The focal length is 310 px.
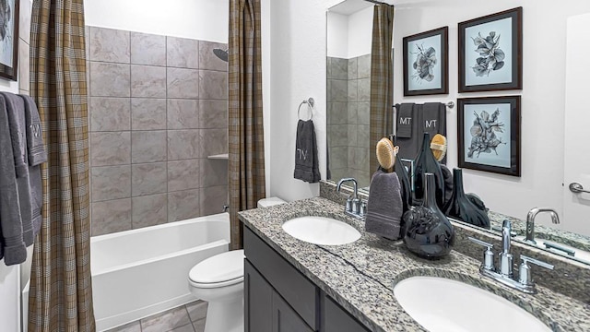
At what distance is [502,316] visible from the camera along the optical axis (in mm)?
781

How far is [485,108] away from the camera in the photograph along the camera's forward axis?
1.02 meters

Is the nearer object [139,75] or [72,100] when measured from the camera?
[72,100]

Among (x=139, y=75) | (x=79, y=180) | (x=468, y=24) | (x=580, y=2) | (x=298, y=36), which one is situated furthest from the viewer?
(x=139, y=75)

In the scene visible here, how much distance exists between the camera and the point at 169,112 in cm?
262

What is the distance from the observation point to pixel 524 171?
36.7 inches

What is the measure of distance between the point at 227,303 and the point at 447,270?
51.7 inches

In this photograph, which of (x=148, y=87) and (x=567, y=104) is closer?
(x=567, y=104)

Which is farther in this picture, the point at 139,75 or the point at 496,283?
the point at 139,75

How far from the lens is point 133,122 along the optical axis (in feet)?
8.16

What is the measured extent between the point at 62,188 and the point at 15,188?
0.56 meters

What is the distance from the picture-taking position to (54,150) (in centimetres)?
160

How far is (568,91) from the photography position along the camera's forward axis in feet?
2.67

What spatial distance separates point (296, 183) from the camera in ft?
7.23

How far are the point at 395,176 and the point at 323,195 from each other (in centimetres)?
78

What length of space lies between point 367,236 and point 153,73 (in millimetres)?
2225

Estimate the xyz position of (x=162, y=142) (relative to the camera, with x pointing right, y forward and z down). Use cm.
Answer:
(-113, 262, -20)

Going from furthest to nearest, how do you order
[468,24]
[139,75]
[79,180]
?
[139,75]
[79,180]
[468,24]

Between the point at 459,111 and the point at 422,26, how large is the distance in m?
0.39

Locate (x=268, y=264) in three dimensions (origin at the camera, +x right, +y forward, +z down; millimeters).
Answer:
(-104, 1215, 390)

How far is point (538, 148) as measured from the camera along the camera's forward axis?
89 cm

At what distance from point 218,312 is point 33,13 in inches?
71.8

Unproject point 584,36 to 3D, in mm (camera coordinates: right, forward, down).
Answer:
(737, 779, -330)
